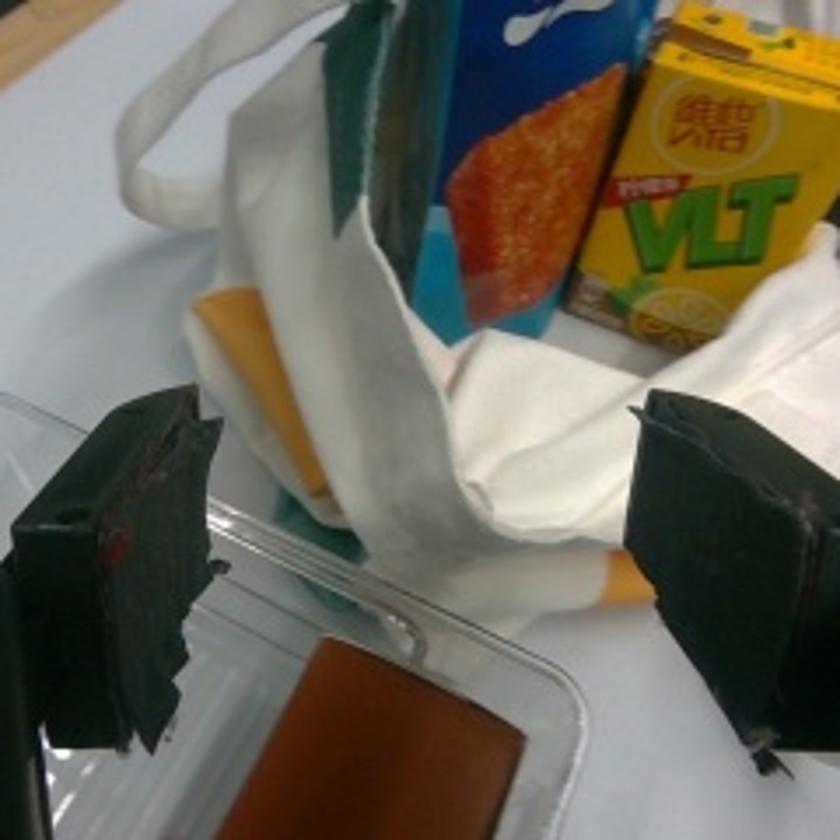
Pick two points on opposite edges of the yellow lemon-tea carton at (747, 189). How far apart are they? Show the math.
Actual span ≈ 6.2 cm
Endpoints: (623, 144), (820, 216)
Span in the image = sqrt((820 - 623)^2 + (216 - 144)^2) = 210 px
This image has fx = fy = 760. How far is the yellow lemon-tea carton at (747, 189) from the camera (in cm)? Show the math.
Distance = focal length * actual span / span in the image = 760 * 6.2 / 210 = 22.4 cm
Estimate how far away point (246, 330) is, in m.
0.240
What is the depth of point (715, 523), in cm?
8.3
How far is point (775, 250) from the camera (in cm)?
24.0
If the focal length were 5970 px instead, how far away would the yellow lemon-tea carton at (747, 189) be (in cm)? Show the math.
Distance = focal length * actual span / span in the image = 5970 * 6.2 / 210 = 176.3 cm
